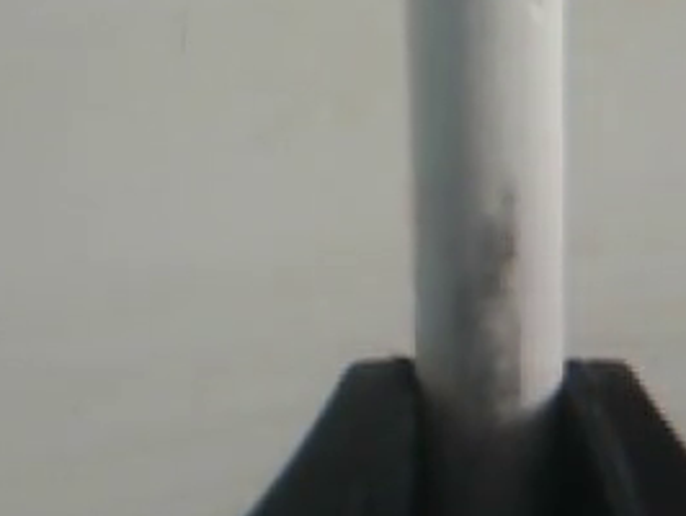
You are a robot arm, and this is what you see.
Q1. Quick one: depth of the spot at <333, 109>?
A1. 31.3 centimetres

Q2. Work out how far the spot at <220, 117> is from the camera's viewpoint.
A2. 31.5 centimetres

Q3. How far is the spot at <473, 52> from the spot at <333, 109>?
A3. 21.5 centimetres

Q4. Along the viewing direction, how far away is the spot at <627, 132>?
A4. 30.3 centimetres

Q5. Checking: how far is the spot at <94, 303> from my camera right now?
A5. 30.3 centimetres

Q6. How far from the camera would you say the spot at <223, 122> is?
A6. 31.5 centimetres

